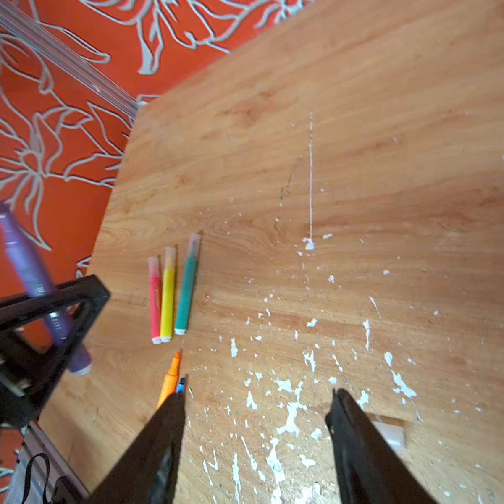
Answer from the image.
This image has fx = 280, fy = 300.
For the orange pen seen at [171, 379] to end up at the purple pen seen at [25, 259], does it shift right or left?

left

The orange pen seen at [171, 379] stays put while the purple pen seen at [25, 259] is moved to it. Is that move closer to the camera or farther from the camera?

farther

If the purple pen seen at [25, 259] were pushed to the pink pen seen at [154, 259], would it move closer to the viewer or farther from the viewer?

farther

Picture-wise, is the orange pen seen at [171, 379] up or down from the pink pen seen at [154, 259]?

down

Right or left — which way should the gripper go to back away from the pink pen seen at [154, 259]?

right

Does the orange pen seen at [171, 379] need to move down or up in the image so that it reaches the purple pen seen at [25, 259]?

up

